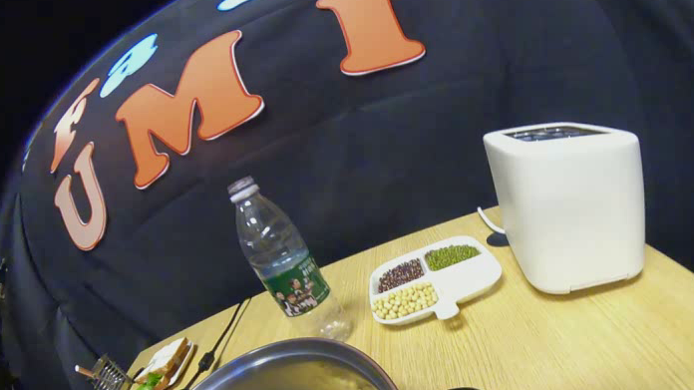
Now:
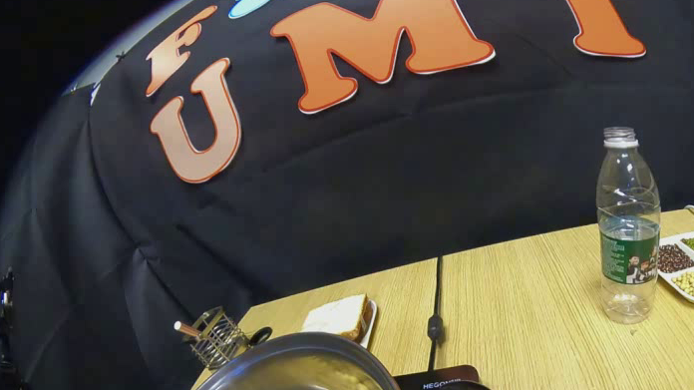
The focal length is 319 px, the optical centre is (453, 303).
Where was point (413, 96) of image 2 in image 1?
[207, 161]
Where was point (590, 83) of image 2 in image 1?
[361, 104]
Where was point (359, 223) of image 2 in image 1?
[193, 274]
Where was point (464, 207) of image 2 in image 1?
hidden
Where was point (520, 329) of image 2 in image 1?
hidden
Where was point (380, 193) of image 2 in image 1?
[200, 247]
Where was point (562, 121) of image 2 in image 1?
[334, 151]
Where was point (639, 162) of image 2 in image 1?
[262, 204]
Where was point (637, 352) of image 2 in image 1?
hidden
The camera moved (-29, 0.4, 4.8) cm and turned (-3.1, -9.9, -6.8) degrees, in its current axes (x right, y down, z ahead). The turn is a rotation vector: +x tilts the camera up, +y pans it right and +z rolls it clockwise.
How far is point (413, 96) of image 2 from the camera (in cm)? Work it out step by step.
Same point in image 1: (207, 161)
Lens distortion: too large to triangulate
Depth ≈ 42.7 cm
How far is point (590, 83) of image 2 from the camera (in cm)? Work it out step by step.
Same point in image 1: (361, 104)
Lens distortion: too large to triangulate
Depth ≈ 40.2 cm
